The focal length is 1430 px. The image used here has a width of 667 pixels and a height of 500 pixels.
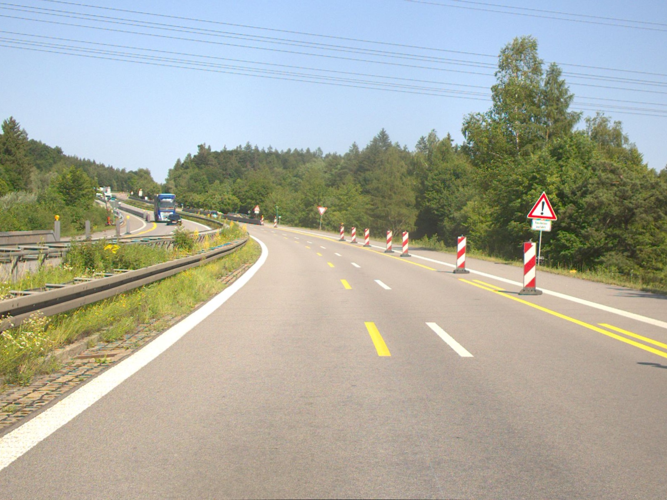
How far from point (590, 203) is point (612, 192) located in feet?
28.9

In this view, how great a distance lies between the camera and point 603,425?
10.7 metres

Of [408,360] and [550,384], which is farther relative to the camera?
[408,360]

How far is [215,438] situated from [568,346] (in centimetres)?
843

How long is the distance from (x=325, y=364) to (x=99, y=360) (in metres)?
2.51

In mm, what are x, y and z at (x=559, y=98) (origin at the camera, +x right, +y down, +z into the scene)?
(12225, -8142, 77145)

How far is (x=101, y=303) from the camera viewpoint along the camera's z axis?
61.7ft

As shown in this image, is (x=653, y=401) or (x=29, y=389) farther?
(x=29, y=389)

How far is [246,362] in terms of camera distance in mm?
15359

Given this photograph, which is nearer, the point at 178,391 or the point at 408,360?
the point at 178,391

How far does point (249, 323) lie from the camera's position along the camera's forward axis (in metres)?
21.3

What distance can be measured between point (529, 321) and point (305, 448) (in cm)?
1270

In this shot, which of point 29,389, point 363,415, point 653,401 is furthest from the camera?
point 29,389

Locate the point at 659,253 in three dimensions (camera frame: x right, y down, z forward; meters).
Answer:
(12.27, 0.14, 53.70)

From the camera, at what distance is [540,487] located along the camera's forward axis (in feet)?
27.0

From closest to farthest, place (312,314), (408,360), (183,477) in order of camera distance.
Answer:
(183,477) < (408,360) < (312,314)

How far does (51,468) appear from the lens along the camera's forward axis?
874cm

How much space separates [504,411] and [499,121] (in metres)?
66.3

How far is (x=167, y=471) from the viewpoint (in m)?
8.65

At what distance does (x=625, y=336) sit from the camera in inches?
749

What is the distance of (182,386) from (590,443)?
4.55 metres

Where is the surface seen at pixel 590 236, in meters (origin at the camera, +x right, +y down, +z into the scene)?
(11.08, -0.60, 61.44)

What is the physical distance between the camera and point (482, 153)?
79883mm
